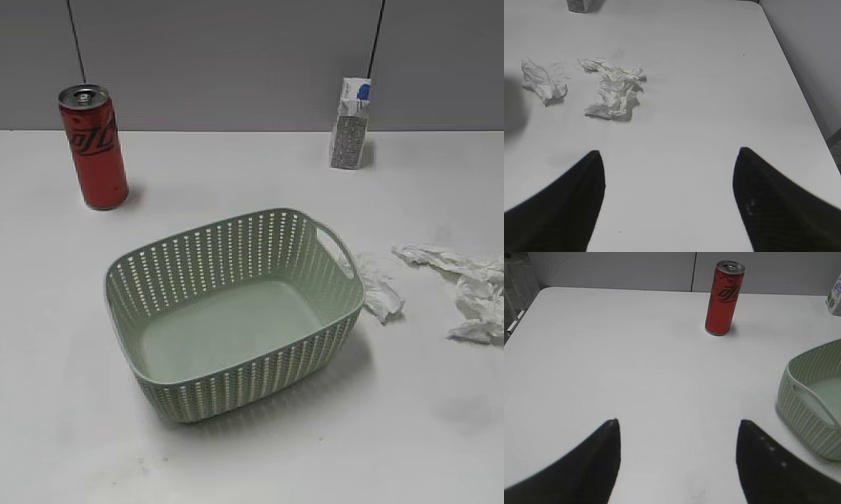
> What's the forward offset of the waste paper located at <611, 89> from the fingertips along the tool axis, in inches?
10.9
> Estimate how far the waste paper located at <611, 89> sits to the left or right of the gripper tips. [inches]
left: 3.4
